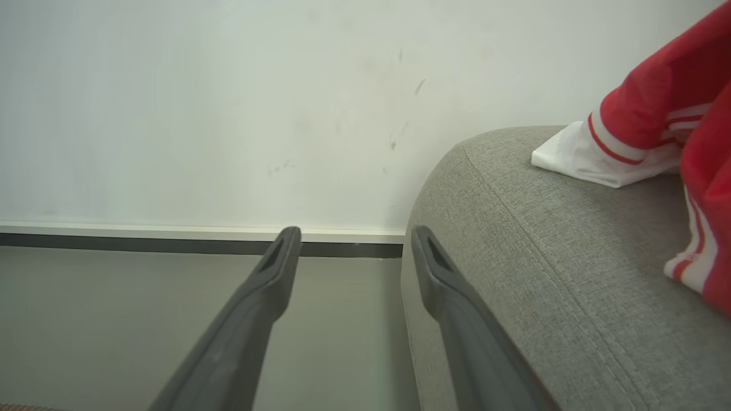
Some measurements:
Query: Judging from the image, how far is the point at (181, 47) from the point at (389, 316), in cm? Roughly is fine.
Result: Approximately 51 cm.
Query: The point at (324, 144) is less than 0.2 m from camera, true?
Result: No
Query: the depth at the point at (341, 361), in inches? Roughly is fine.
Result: Depth: 17 in.
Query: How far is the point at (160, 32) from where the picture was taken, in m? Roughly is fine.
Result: Roughly 0.35 m from the viewpoint.
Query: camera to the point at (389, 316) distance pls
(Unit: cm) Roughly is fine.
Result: The camera is 48 cm from the point at (389, 316).
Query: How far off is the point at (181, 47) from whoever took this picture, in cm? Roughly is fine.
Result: The point at (181, 47) sits about 36 cm away.
